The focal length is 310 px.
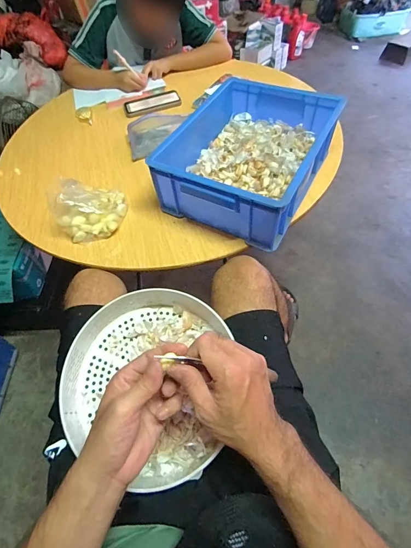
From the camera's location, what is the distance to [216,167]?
668 mm

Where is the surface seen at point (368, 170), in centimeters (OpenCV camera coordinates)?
(80.2, -51.7, 154.4)

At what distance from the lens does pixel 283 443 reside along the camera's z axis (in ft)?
1.070

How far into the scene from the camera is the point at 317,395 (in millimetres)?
947

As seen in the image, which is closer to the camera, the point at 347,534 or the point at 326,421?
the point at 347,534

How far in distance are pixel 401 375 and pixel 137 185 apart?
3.022ft

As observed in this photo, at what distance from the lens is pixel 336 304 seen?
3.520 feet

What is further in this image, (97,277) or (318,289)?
(318,289)

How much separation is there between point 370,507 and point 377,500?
0.027m

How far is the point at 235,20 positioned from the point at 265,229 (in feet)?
7.617

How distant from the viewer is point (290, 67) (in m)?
2.352

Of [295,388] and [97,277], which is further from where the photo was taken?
[97,277]

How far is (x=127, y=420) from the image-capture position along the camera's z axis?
311mm

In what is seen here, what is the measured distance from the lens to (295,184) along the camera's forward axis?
48.7cm

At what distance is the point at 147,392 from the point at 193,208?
36.9 cm

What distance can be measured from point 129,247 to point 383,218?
3.811 ft

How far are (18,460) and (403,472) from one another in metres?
1.020

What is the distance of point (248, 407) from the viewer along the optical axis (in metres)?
0.319

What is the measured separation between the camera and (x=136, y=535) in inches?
14.63

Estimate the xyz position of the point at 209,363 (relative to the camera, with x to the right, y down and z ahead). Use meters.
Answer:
(0.003, 0.087, 0.319)

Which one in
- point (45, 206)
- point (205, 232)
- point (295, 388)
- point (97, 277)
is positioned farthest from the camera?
point (45, 206)

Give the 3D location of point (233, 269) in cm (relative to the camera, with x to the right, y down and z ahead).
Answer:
(5.0, -1.0, 55.9)

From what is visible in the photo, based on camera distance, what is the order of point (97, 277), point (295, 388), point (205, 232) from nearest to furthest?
1. point (295, 388)
2. point (97, 277)
3. point (205, 232)
